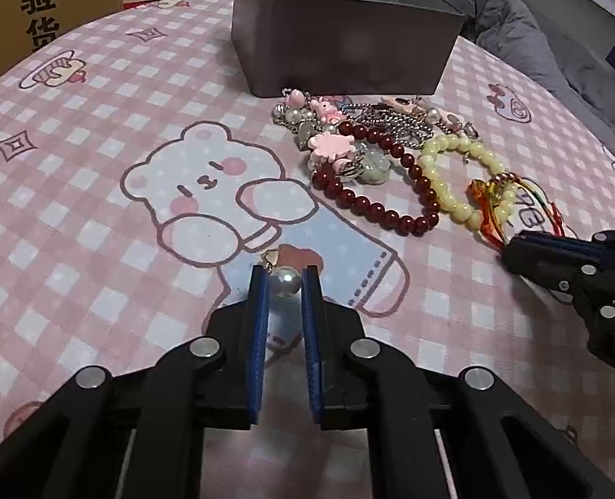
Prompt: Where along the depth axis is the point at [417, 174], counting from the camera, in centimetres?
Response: 18.6

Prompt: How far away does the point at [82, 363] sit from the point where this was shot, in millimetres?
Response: 109

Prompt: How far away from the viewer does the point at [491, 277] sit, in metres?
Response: 0.165

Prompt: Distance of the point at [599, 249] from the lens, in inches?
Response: 5.3

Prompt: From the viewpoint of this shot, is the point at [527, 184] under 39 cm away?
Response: Yes

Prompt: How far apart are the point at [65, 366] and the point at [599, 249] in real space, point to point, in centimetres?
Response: 22.5

